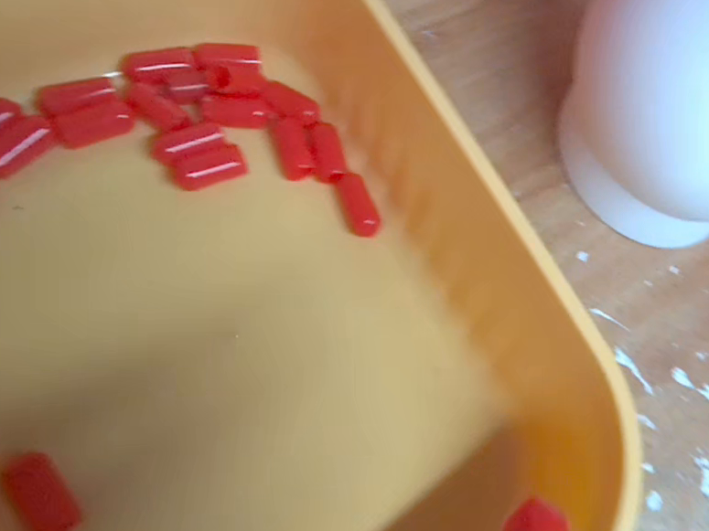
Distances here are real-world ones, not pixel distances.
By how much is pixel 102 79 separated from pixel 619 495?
0.753 feet

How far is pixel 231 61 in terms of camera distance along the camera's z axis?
271mm

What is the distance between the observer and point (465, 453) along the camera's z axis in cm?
22.2

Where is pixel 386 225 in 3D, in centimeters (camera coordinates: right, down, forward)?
(1.5, -1.5, 25.4)

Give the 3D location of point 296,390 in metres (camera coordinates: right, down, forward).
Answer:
(-0.017, 0.040, 0.228)

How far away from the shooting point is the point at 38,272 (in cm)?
23.9

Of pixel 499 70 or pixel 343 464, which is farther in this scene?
pixel 499 70

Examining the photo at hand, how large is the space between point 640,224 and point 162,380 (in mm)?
197

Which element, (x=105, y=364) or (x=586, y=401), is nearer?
(x=586, y=401)

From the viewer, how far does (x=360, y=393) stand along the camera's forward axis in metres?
0.23

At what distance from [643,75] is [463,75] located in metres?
0.10

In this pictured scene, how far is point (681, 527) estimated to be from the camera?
0.714 ft

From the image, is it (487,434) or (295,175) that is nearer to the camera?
(487,434)

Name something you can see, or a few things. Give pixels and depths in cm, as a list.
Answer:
- dome [695, 104]: 20.2 cm

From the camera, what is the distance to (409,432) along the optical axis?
22.4 cm

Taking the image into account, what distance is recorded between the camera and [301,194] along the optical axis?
259mm

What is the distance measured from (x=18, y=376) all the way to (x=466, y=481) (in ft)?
0.47

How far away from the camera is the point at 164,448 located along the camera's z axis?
0.22 m
